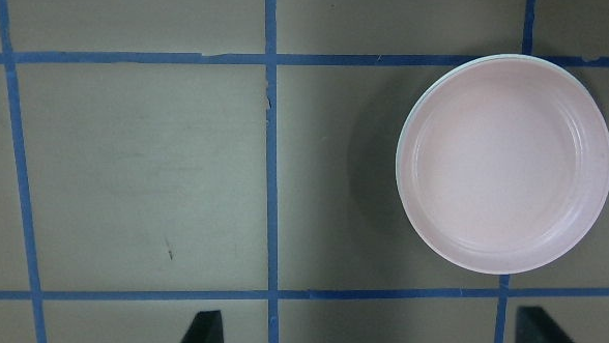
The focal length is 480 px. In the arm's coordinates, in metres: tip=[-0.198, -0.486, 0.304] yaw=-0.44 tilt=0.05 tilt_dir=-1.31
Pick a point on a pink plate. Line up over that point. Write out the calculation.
Pink plate: at (504, 158)
Going straight down, the gripper lands at: (332, 155)
Gap right in the image ≈ 0.168 m
Gap up in the image ≈ -0.005 m
Image right, in the arm's axes = (cos(yaw), sin(yaw)) = (cos(-0.44), sin(-0.44)) = (0.905, -0.426)
Image up, in the arm's axes = (-sin(yaw), cos(yaw)) = (0.426, 0.905)
Move = gap right × image right + gap up × image up = 0.168 × (0.905, -0.426) + (-0.005) × (0.426, 0.905) = (0.150, -0.076) m
Target = tip + move = (-0.198, -0.486) + (0.150, -0.076) = (-0.048, -0.562) m
Distance to move = √(0.150² + (-0.076)²) = 0.168 m
Lined up before moving (within 0.02 m)? 0.168 ≥ 0.02, so no
